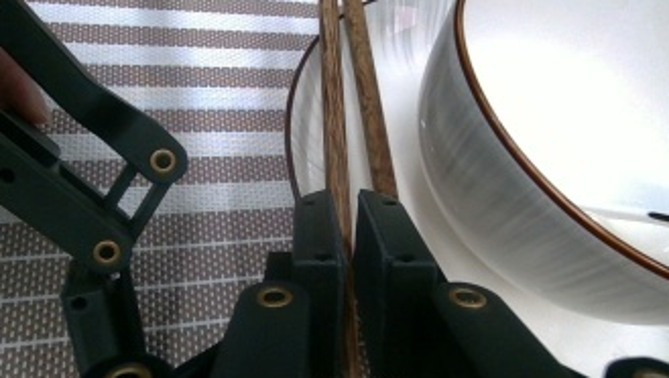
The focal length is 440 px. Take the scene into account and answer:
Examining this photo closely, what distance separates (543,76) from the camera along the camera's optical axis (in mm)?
158

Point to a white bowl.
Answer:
[580,139]

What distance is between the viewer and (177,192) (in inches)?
5.87

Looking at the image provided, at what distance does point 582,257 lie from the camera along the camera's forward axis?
0.096 m

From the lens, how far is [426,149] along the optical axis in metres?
0.128

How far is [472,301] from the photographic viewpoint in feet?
0.236

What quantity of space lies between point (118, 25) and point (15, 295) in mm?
118

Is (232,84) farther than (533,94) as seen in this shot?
Yes

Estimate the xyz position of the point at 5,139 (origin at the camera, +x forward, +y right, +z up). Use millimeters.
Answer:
(77, -60, 9)

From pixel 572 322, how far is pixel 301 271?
12.3cm

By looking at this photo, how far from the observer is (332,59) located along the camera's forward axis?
0.133 metres

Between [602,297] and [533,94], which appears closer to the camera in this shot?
[602,297]

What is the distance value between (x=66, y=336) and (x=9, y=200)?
0.057 metres

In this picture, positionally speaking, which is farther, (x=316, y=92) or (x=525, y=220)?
(x=316, y=92)

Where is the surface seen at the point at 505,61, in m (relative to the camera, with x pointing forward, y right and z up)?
(0.153, 0.056, 0.042)

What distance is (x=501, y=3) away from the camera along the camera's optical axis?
0.141 m

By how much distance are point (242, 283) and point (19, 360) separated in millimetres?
64

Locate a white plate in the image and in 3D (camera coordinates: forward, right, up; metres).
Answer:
[306,118], at (0.139, -0.009, 0.022)

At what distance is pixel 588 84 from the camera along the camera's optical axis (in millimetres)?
160
